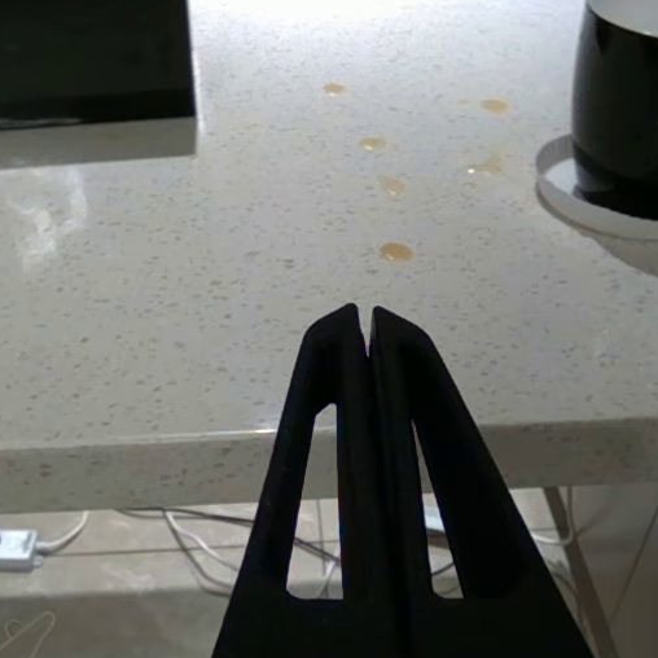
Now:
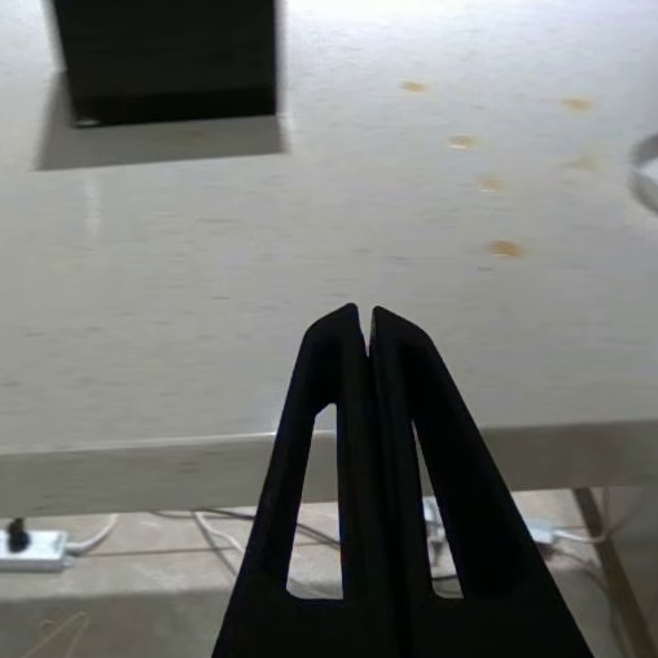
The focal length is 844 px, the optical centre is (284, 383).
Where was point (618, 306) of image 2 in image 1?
[498, 309]
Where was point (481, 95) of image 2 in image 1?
[400, 96]
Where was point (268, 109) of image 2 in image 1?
[186, 111]
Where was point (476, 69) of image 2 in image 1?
[400, 70]
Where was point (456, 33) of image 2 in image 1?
[387, 34]
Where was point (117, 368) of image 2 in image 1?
out of view
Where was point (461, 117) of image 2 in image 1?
[377, 119]
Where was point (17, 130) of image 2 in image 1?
out of view
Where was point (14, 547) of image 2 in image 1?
out of view
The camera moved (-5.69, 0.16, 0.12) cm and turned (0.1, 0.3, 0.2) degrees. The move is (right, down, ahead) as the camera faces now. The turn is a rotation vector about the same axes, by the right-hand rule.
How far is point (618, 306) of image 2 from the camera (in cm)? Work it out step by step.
Same point in image 1: (498, 309)
Lens distortion: small
Without the rotation = (498, 309) rotated by (-0.1, -0.3, -0.2) degrees = (493, 310)
Disparity in x = 493 - 618 = -125 px
Pixels from centre = 493 - 284 = 209 px
Depth = (focal length × move right - pixels from centre × move ahead) / disparity = (844 × (-5.69) - 209 × 0.12) / (-125) = (-4802.36 - 25.08) / (-125) = -4827.44 / (-125) = 38.6 cm
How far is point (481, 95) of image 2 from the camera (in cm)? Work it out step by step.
Same point in image 1: (400, 96)
Lens distortion: small
Without the rotation = (400, 96) rotated by (-0.1, -0.3, -0.2) degrees = (394, 97)
Disparity in x = 394 - 481 = -87 px
Pixels from centre = 394 - 284 = 110 px
Depth = (focal length × move right - pixels from centre × move ahead) / disparity = (844 × (-5.69) - 110 × 0.12) / (-87) = (-4802.36 - 13.2) / (-87) = -4815.56 / (-87) = 55.4 cm
